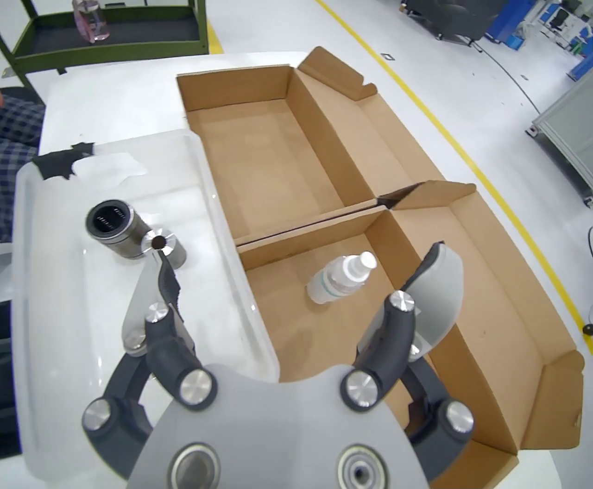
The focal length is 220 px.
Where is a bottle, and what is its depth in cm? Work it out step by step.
Pixel: (343, 275)
Endpoints: (332, 260), (351, 293)
Span in pixels = sqrt((351 - 332)^2 + (293 - 260)^2) = 38 px
Real span: about 3.8 cm
Distance = focal length * real span / span in pixels = 220 * 3.8 / 38 = 22.0 cm
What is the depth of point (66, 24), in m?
0.750
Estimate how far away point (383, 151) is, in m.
0.435
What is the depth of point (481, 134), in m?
1.517
